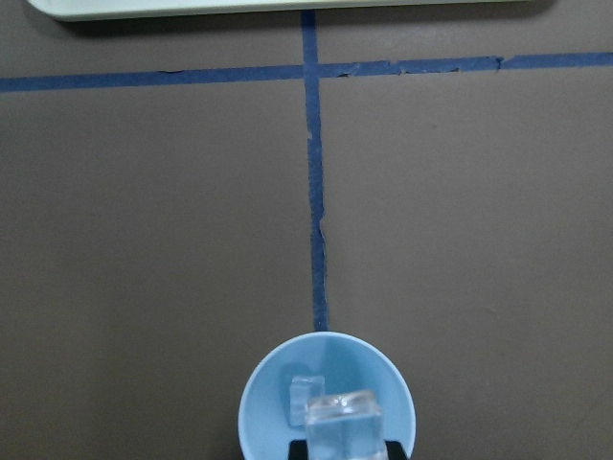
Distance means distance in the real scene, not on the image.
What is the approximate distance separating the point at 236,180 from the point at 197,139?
3.8cm

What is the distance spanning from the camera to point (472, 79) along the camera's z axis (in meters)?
0.296

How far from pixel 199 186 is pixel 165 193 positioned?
0.075 feet

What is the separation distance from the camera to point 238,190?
29.0cm

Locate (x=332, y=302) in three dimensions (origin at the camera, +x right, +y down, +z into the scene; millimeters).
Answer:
(16, 47, 281)

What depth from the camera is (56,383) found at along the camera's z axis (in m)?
0.277

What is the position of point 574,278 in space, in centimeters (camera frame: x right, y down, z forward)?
(16.9, 3.2, 28.1)

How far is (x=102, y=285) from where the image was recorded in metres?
0.284

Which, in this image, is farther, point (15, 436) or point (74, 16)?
point (74, 16)

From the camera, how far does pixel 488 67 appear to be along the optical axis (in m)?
0.297

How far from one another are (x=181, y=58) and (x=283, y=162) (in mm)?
100

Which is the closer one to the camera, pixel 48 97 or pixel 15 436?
pixel 15 436

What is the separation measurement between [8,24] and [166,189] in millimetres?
164

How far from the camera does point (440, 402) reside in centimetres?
27.3

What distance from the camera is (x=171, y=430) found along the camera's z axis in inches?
10.76

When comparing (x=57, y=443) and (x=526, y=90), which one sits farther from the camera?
(x=526, y=90)

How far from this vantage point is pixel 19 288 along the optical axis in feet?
0.932

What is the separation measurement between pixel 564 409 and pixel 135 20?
37.7cm

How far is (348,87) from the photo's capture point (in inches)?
11.68

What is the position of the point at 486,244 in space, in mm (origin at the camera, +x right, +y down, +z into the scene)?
(114, 10, 284)

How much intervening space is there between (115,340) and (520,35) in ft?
1.096
